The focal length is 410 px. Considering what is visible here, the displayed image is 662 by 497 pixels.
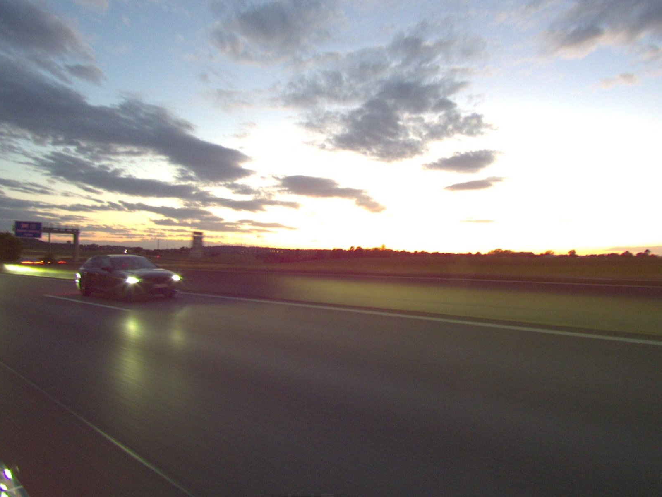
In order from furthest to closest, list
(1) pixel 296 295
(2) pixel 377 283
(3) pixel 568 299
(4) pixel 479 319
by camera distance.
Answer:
(1) pixel 296 295 → (2) pixel 377 283 → (4) pixel 479 319 → (3) pixel 568 299

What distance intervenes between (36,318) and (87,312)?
111 cm

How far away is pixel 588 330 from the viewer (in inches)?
307

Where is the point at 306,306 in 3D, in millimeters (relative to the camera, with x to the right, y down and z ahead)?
(-677, 1558, 11328)

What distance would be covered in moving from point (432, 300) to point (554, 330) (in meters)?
2.84

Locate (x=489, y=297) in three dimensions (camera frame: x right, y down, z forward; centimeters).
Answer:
(344, 104, 922)

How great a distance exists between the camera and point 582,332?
7.52m

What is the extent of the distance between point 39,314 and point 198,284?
6463 millimetres

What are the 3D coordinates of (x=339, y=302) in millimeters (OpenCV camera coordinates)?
(222, 1478, 11581)

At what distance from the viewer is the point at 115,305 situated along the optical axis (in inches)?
468

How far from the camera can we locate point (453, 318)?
9.23 metres

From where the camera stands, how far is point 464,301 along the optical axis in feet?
31.4

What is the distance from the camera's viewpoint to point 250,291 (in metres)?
14.1

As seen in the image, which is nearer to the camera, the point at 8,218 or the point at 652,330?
the point at 652,330

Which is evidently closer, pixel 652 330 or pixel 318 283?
pixel 652 330

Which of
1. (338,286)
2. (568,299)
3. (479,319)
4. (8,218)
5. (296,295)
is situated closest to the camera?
(568,299)

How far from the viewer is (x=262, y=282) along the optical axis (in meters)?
13.8

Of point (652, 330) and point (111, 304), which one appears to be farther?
point (111, 304)

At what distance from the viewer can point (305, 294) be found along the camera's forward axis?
12.5m

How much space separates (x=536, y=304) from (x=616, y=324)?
4.46 ft

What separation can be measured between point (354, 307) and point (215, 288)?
21.4 ft

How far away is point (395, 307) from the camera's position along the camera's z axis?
34.3ft

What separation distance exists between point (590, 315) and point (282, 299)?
26.3 feet
